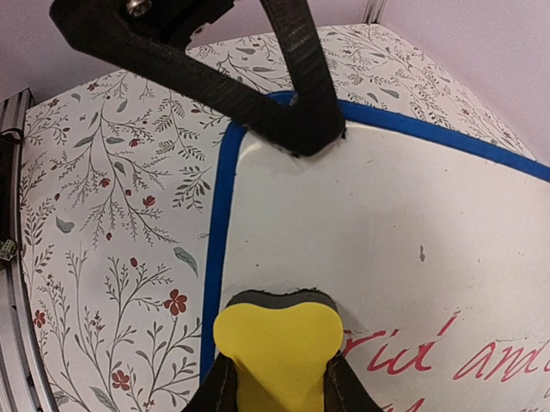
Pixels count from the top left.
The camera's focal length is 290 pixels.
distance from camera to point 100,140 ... 28.4 cm
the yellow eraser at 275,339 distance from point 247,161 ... 5.3 cm
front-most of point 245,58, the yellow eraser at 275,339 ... the yellow eraser at 275,339
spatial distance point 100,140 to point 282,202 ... 28.9 cm
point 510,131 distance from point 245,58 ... 46.7 cm
